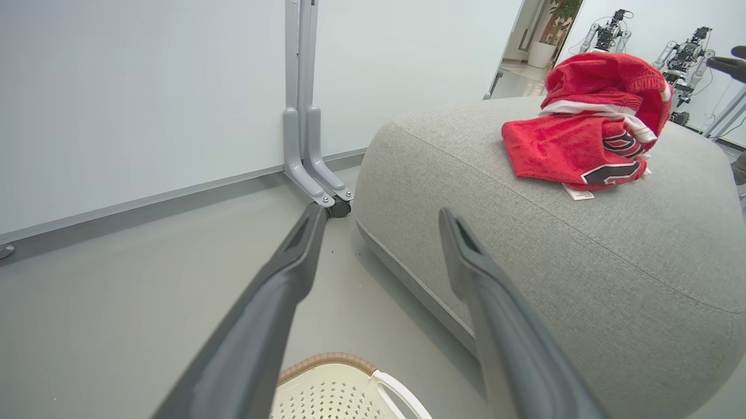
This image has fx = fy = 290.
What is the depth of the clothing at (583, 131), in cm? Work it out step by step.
Actual size ≈ 16.5 cm
Opposite edges: (572, 187), (600, 51)
Apparent size = √((600 - 572)² + (187 - 51)²) = 139 px
Distance from the camera = focal length × actual size / apparent size = 290 × 16.5 / 139 = 34.4 cm
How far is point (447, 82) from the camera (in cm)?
108.8
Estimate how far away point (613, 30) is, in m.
2.902
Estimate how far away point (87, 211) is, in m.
0.525
